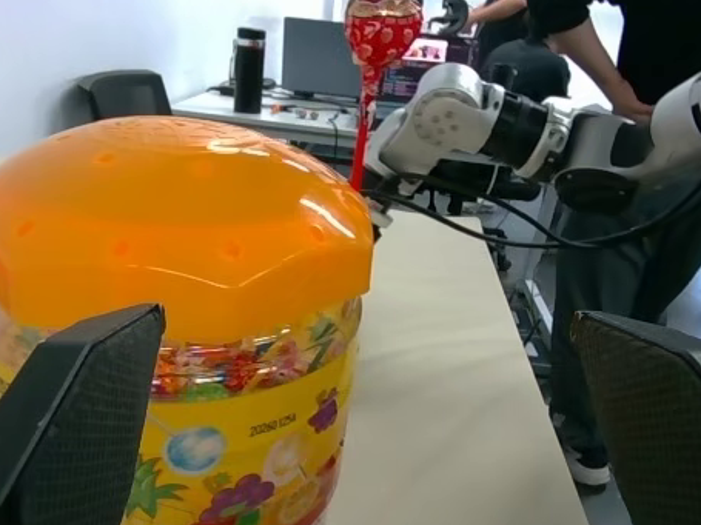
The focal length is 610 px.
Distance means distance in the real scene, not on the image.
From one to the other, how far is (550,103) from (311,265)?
1.203ft

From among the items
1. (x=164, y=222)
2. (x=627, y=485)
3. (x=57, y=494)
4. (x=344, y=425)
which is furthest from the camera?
(x=344, y=425)

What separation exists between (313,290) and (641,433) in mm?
89

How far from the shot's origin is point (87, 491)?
6.9cm

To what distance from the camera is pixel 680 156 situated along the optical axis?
41.3 centimetres

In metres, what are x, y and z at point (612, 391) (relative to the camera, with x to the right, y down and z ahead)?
(0.040, 0.020, 0.093)

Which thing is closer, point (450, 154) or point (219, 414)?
point (219, 414)

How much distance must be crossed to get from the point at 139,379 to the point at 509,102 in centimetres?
40.5

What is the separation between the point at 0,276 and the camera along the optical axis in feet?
0.44

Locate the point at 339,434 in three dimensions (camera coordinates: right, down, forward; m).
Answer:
(-0.004, 0.057, 0.197)

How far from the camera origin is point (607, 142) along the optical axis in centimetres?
43.5

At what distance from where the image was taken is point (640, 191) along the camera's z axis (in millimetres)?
446

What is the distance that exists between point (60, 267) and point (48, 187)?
2.7 cm

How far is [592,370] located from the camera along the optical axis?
103 mm

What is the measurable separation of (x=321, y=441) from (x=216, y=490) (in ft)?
0.12

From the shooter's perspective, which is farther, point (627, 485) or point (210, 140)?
point (210, 140)

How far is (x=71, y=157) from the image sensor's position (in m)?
0.16

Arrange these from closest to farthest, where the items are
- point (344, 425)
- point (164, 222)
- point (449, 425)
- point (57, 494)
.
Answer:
point (57, 494)
point (164, 222)
point (344, 425)
point (449, 425)

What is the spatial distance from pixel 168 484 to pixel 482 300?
497 millimetres

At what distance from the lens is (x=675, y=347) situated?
0.08m

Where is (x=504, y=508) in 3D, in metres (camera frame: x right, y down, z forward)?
(0.090, 0.144, 0.350)

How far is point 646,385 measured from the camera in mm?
82

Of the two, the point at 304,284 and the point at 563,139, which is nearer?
the point at 304,284
